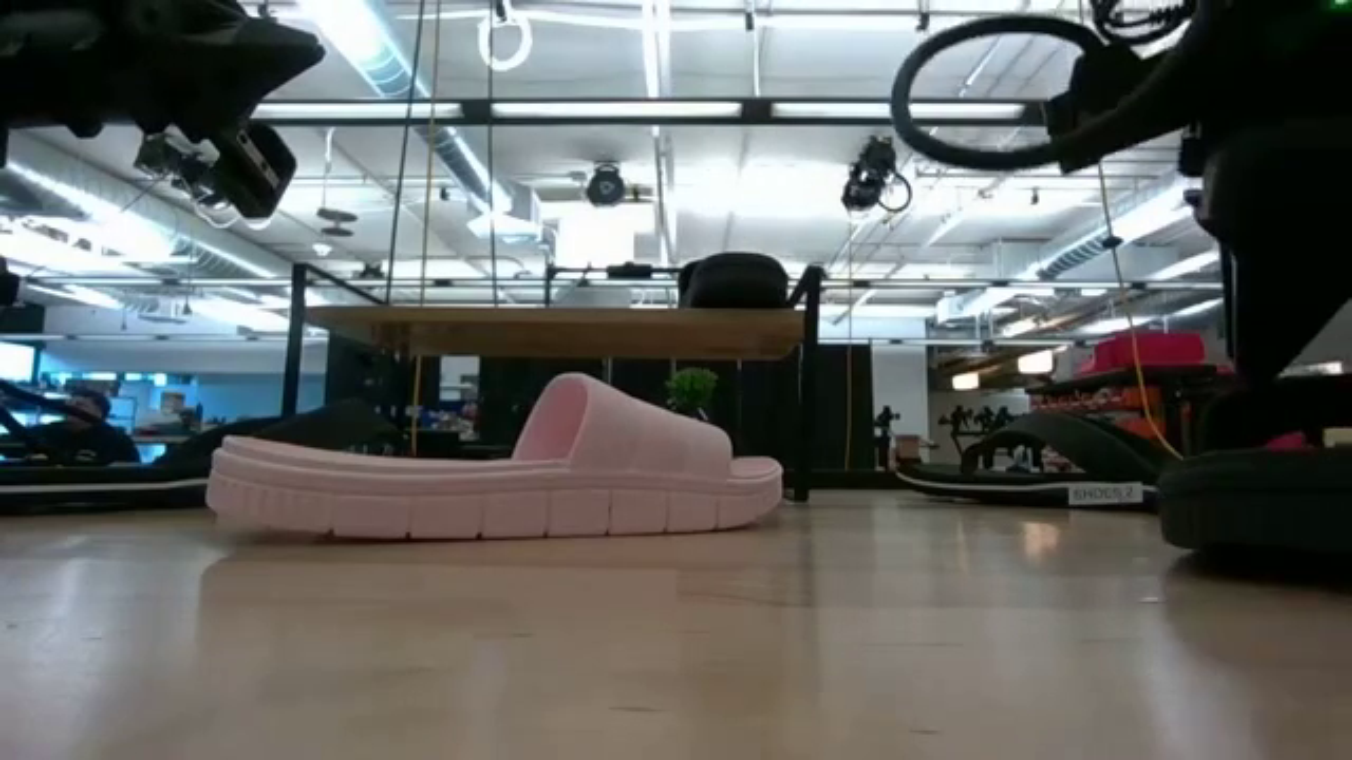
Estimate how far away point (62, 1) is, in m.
0.369
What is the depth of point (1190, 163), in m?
0.320
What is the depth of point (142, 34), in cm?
32.9
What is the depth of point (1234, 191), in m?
0.198
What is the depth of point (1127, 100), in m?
0.244
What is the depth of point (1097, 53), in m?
0.244
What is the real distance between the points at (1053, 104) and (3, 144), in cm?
54.8
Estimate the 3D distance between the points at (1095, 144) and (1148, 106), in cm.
2.7
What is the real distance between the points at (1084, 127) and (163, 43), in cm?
41.9
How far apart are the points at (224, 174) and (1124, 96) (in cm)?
45.0
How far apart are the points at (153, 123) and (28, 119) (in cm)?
7.4
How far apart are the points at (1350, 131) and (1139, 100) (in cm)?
8.4
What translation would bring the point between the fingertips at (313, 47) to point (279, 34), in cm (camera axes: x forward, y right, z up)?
-0.7, -1.3, 0.3
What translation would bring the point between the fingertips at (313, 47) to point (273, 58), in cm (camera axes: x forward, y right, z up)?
-0.7, -1.7, -0.9
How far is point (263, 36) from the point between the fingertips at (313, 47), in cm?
2.3
